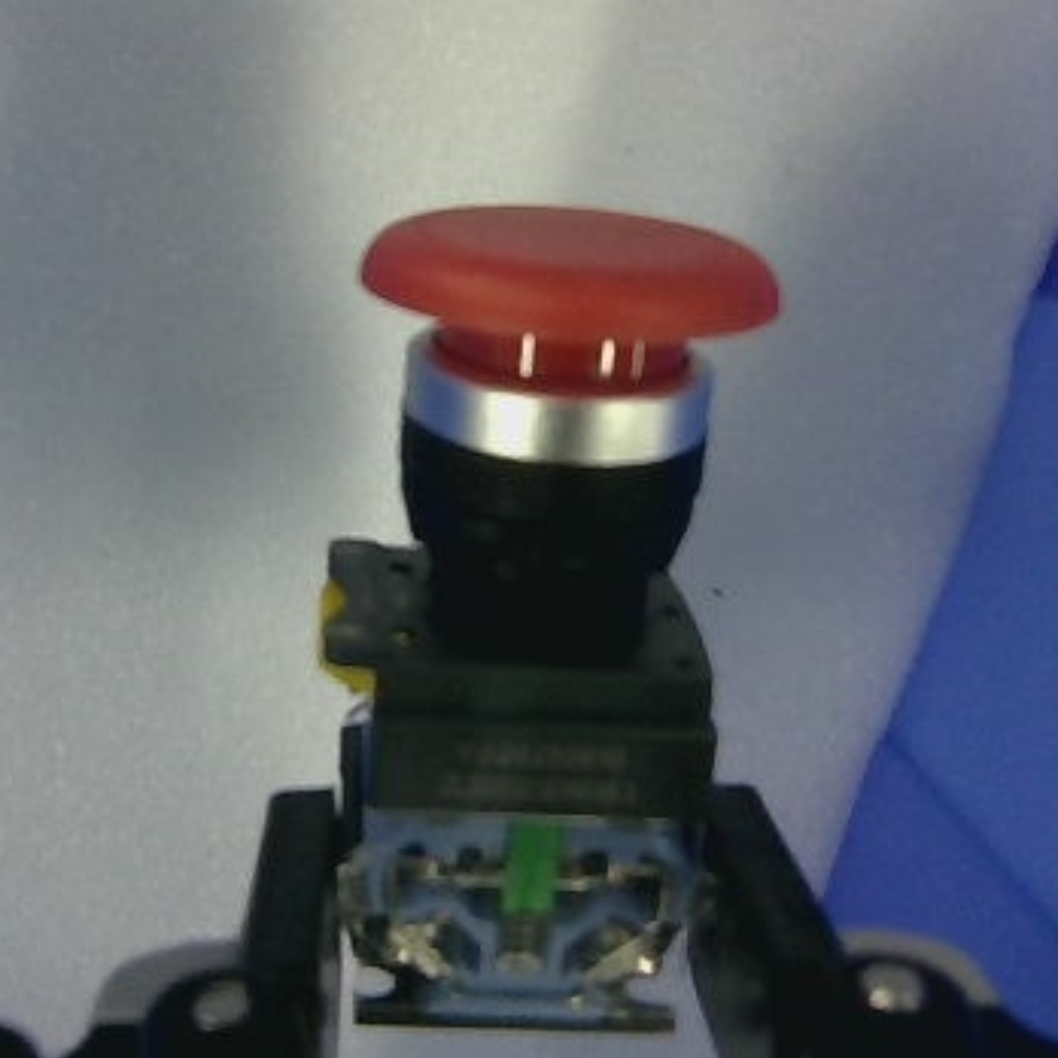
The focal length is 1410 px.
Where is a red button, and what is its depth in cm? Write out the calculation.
Location: (545, 299)
Edges: (368, 288), (777, 309)
Size in the image = √((777 - 368)² + (309 - 288)²) = 410 px
Real size ≈ 4.0 cm
Depth = focal length · real size / size in the image = 1410 · 4.0 / 410 = 13.8 cm
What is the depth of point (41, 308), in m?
0.202
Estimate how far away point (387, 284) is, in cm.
13.6
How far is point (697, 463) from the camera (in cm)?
13.8
